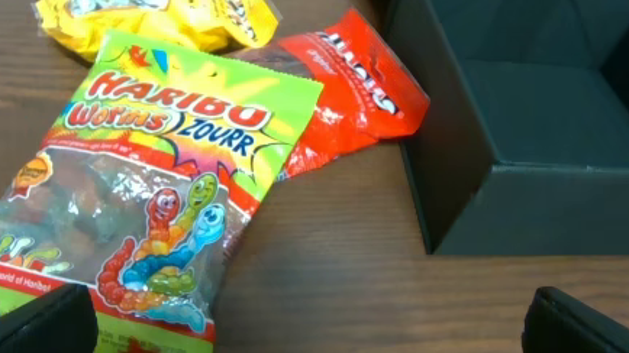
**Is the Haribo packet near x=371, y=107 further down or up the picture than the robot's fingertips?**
up

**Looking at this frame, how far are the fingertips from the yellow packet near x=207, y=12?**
approx 25.8 centimeters

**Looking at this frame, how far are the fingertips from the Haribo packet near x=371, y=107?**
approx 20.3 centimeters

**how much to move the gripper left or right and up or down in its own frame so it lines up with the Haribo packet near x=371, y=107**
4.0 centimeters right; 3.3 centimeters down

